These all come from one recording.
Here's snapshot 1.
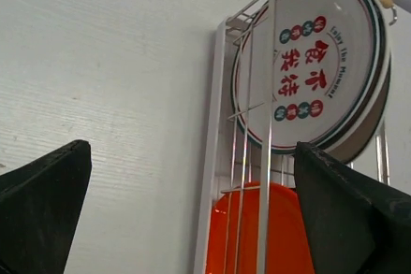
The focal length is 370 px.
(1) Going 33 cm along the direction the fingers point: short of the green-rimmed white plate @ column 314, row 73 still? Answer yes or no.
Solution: no
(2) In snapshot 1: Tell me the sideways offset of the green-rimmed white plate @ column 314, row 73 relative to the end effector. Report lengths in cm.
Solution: right: 12.2 cm
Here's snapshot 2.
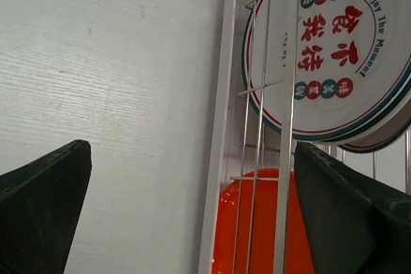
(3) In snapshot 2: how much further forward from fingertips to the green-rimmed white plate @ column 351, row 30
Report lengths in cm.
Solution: 18.1 cm
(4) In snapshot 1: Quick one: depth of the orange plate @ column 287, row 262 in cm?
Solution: 34.9 cm
